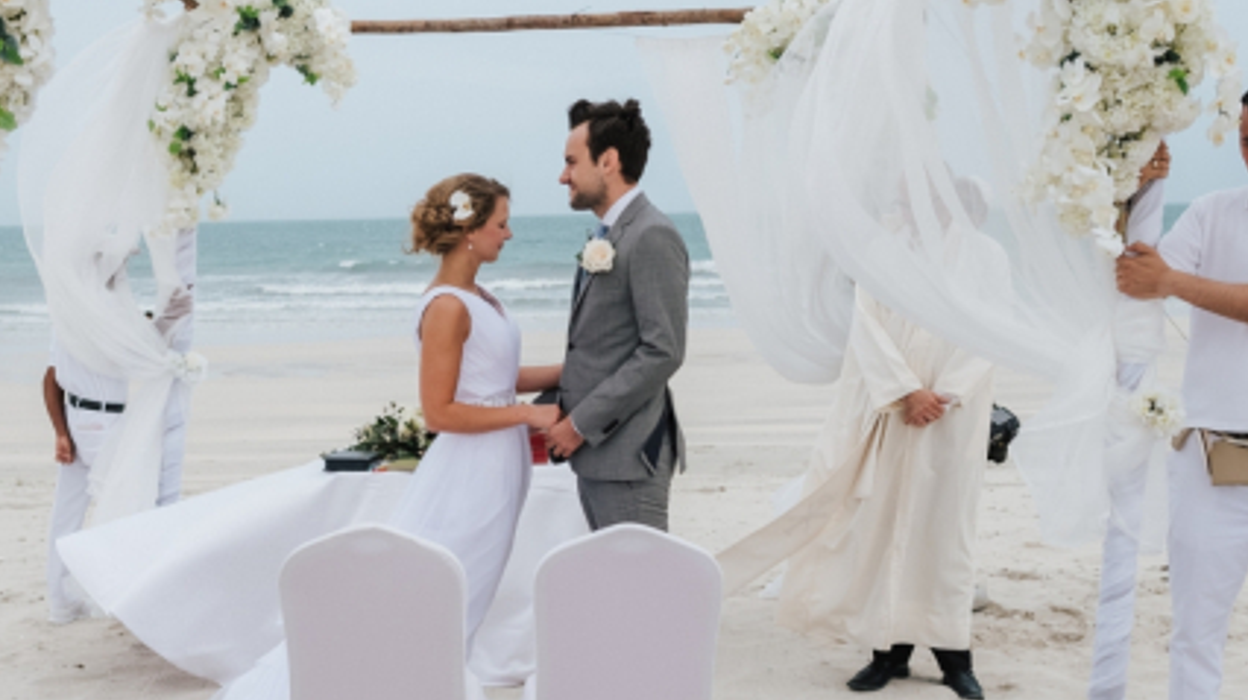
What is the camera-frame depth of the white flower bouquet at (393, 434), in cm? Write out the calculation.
Opposite edges: (370, 422), (419, 458)
Physical size across the view ~ 25.1 cm
Size in the image = sqrt((419 - 370)**2 + (458 - 422)**2) = 61 px
Focal length ~ 1440 px
Depth = focal length * physical size / size in the image = 1440 * 25.1 / 61 = 592.5 cm
